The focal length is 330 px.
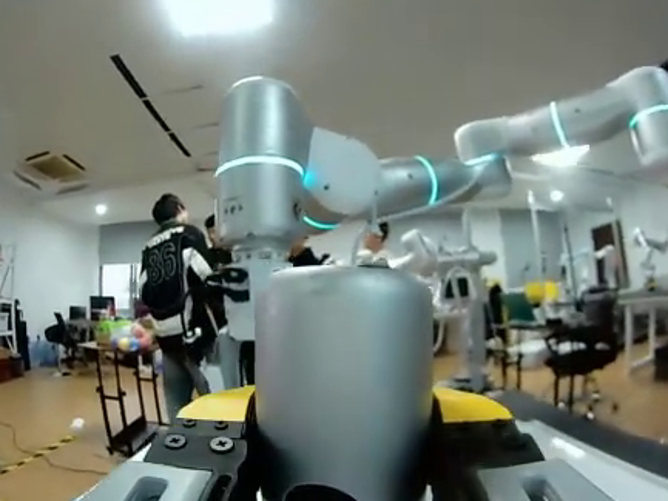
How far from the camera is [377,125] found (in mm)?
3045

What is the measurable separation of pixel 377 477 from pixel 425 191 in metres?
0.486

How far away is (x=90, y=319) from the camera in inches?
168.09

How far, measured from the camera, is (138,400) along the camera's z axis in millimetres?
2540

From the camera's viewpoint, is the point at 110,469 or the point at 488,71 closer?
the point at 110,469

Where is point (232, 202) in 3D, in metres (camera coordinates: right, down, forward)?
(-0.101, -0.047, 0.312)

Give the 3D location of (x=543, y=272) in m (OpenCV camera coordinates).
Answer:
(3.176, 0.333, 4.229)

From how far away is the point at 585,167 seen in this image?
3707 mm

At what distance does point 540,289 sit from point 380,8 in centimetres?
421.0

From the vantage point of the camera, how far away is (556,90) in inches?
86.03

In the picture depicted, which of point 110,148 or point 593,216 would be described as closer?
point 110,148

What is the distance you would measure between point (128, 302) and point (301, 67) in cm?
426.1

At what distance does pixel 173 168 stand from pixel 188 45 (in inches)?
82.23

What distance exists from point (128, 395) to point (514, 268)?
5323mm

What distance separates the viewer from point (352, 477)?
6.6cm

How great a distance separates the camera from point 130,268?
4.440 m

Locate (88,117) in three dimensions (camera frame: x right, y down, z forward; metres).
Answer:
(-2.282, -1.211, 2.200)

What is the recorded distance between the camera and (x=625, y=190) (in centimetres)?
370.0

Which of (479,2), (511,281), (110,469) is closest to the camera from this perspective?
(110,469)

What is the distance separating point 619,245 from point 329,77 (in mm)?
5061

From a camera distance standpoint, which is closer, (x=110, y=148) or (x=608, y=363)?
(x=608, y=363)

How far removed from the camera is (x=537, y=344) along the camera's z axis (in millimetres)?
3020

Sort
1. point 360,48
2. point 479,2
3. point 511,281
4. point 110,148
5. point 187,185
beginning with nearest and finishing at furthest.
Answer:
point 479,2, point 360,48, point 110,148, point 187,185, point 511,281
